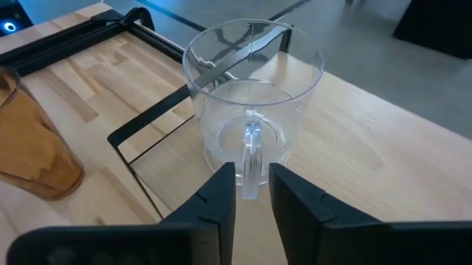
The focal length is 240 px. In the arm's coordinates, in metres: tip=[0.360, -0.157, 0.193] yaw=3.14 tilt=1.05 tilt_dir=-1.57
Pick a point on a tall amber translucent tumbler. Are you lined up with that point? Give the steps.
Tall amber translucent tumbler: at (41, 168)
Where the gripper would land if it went straight down: (258, 172)
Gap right in the image ≈ -0.226 m
Gap up in the image ≈ 0.081 m
Image right, in the arm's axes = (cos(yaw), sin(yaw)) = (cos(3.14), sin(3.14)) = (-1.000, 0.002)
Image up, in the arm's axes = (-sin(yaw), cos(yaw)) = (-0.002, -1.000)
Move = gap right · image right + gap up · image up = -0.226 · (-1.000, 0.002) + 0.081 · (-0.002, -1.000) = (0.226, -0.081) m
Target = tip + move = (0.360, -0.157) + (0.226, -0.081) = (0.586, -0.238) m
Distance to move = √(0.226² + (-0.081)²) = 0.240 m
Lined up (within 0.02 m)? 0.240 ≥ 0.02, so no
